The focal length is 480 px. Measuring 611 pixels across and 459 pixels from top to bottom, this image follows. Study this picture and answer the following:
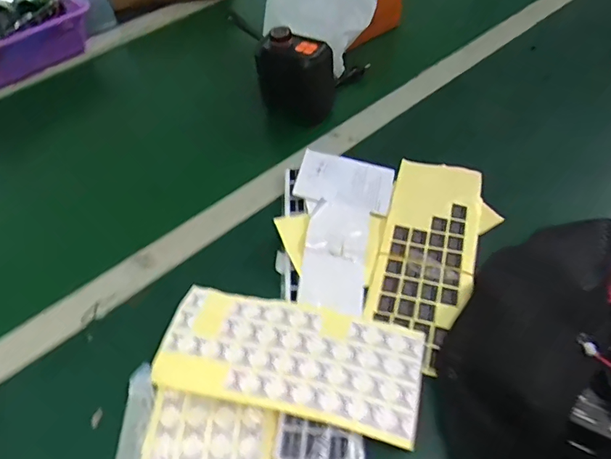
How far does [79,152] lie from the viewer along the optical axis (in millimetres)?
984

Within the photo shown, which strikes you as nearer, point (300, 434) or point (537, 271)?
point (300, 434)

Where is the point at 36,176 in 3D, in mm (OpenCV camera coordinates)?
(-565, -111, 1008)

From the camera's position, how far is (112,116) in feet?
3.04

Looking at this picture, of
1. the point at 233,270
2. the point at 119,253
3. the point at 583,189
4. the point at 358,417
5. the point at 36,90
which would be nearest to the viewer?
the point at 358,417

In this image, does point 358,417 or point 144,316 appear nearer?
point 358,417

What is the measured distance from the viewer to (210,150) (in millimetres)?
916

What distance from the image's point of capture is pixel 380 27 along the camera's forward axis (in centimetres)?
71.8

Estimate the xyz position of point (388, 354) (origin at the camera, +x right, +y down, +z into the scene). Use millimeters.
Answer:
(66, 100, 382)

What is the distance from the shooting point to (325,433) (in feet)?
1.14

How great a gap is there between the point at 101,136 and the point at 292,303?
716 millimetres

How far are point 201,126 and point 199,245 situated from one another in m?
0.46

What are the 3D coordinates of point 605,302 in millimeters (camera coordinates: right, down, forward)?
(218, 53, 348)

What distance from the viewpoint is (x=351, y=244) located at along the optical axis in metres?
0.45

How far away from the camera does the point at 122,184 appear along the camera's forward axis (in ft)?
3.32

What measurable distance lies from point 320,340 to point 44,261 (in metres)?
0.90

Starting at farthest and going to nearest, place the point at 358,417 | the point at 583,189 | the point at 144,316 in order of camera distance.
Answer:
the point at 583,189
the point at 144,316
the point at 358,417

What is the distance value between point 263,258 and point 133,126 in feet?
1.85

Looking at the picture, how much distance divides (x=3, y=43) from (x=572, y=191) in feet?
2.61

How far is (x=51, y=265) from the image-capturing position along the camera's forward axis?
1.07m

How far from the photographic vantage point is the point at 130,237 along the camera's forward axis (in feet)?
3.56

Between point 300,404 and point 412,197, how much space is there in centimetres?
27.4

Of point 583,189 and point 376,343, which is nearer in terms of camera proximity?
point 376,343
